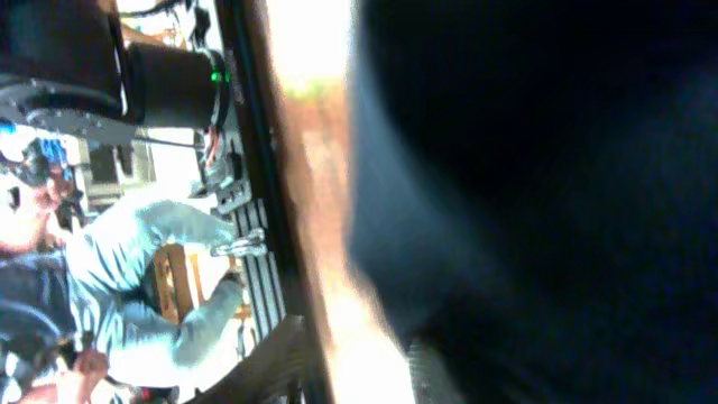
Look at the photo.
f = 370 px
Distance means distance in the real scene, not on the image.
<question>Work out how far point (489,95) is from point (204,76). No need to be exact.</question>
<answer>229 millimeters</answer>
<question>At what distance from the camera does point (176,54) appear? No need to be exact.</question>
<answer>267 millimeters</answer>
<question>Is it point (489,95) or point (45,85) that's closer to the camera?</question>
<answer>Point (489,95)</answer>
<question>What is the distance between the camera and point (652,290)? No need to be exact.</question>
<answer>109 millimeters</answer>
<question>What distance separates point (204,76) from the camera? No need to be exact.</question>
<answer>278 millimeters</answer>
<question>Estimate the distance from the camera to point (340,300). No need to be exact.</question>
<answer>256 millimeters</answer>
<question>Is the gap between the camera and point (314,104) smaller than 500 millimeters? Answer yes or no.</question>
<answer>Yes</answer>
